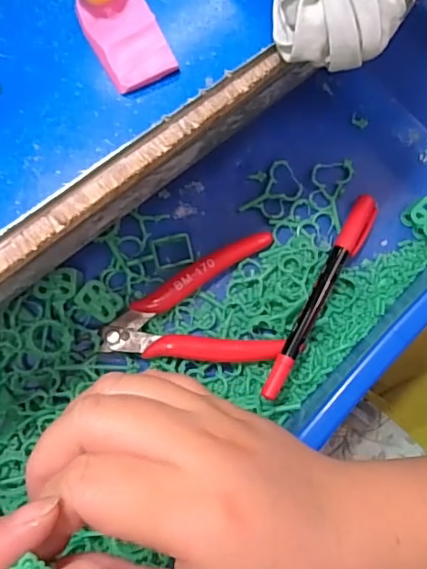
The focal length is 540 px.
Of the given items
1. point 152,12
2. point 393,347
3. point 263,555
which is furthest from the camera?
point 393,347

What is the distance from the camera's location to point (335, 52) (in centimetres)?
19.9

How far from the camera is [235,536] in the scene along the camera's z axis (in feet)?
0.491

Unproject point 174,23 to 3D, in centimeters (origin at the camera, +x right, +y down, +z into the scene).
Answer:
(-1.3, -9.7, 21.2)

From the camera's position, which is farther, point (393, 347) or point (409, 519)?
point (393, 347)

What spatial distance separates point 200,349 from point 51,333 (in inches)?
3.30

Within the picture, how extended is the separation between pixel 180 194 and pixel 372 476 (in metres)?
0.209

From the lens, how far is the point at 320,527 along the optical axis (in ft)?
0.549

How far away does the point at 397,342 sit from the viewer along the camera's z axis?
0.868ft

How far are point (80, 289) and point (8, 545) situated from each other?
187 mm

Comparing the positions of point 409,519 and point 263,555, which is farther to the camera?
point 409,519

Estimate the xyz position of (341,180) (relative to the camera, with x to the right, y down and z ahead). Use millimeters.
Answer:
(83, -65, 341)

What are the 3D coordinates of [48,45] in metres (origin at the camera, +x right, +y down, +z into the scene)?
(-0.058, -0.086, 0.211)

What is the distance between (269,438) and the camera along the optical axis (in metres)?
0.185

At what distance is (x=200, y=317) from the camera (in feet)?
1.086

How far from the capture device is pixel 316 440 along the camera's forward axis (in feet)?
0.852

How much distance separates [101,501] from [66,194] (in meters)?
0.108

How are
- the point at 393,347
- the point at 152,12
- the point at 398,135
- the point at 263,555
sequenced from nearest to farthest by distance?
the point at 263,555 < the point at 152,12 < the point at 393,347 < the point at 398,135

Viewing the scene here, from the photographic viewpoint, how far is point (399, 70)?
327 millimetres

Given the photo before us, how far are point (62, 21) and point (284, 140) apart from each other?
0.166 m

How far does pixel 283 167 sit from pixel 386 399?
169mm

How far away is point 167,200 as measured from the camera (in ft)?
1.116

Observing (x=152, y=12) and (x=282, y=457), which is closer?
(x=282, y=457)
